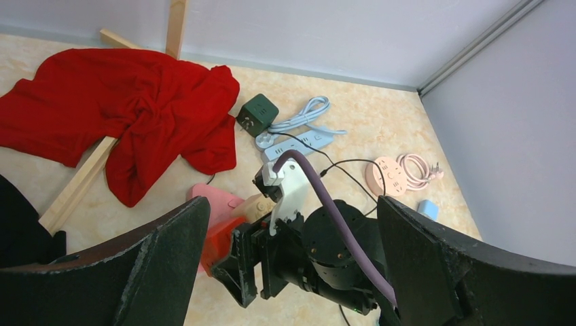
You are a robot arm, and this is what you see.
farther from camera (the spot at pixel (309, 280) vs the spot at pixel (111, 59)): spot at pixel (111, 59)
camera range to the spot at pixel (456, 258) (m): 0.077
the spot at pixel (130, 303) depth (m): 0.076
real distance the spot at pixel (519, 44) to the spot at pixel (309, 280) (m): 0.830
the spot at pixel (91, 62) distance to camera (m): 0.500
